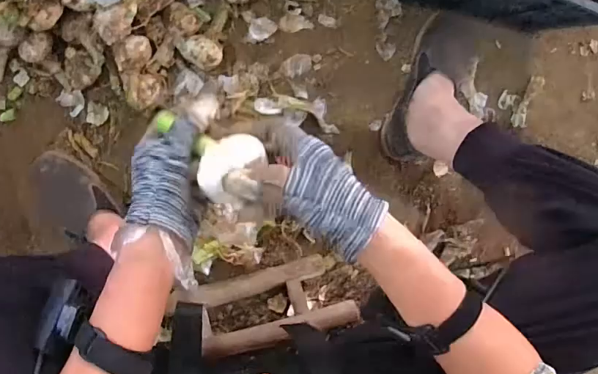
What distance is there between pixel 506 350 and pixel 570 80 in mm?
637

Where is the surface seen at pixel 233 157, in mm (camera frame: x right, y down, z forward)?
(-51, -23, 346)

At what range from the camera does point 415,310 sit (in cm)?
33.8

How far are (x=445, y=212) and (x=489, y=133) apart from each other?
224 millimetres

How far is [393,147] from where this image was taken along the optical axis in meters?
0.665

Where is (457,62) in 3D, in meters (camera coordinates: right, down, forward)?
(0.262, -0.200, 0.683)

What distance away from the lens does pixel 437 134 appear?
58.3 centimetres

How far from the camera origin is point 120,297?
31.4 centimetres

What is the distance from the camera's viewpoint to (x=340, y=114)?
660 millimetres

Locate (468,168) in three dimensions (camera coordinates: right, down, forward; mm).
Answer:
(217, -23, 545)

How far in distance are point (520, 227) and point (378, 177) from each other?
0.270 m

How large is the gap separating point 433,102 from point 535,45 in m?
0.313

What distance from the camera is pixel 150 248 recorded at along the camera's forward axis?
1.061 feet

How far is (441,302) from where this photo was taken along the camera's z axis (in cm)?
33.2

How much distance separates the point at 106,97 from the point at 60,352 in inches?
15.42

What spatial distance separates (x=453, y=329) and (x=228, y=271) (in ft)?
1.312

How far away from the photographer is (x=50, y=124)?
0.573 m

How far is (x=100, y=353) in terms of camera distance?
0.304m
